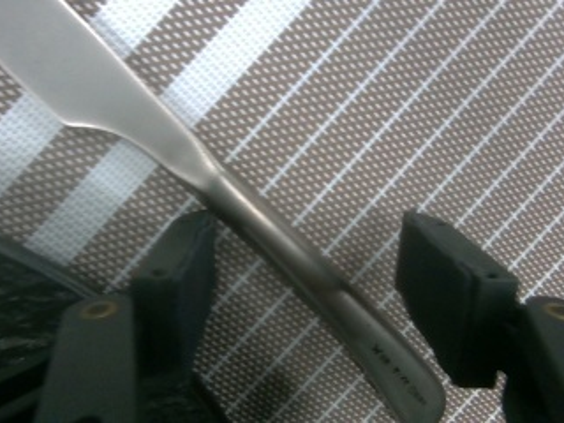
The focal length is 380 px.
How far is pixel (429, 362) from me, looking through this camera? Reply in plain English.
Pixel (429, 362) sits 4.9 inches from the camera.
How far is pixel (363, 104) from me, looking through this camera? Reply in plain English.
Pixel (363, 104) sits 4.1 inches from the camera.
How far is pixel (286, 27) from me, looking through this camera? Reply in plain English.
Pixel (286, 27) sits 3.8 inches from the camera.
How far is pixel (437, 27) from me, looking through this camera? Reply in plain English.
Pixel (437, 27) sits 4.1 inches from the camera.
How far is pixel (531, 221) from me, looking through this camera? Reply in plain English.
Pixel (531, 221) sits 4.8 inches from the camera.
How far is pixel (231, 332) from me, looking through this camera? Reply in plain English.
Pixel (231, 332) sits 4.3 inches from the camera.
